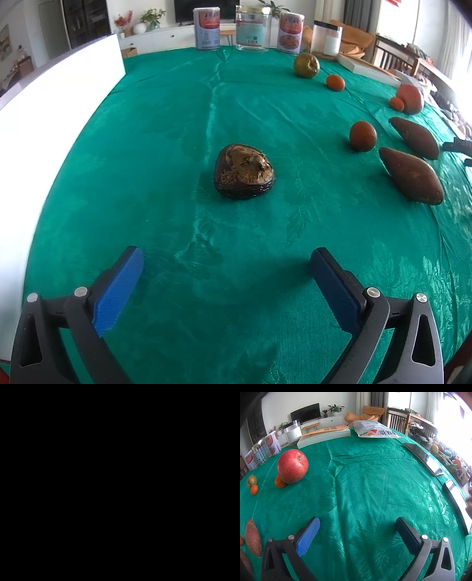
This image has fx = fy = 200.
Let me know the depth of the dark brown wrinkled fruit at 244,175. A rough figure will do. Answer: 12 cm
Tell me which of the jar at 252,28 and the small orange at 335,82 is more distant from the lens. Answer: the jar
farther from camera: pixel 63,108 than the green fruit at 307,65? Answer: no
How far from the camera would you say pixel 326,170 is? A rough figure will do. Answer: 16 cm
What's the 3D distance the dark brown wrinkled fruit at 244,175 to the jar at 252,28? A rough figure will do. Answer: 45 cm
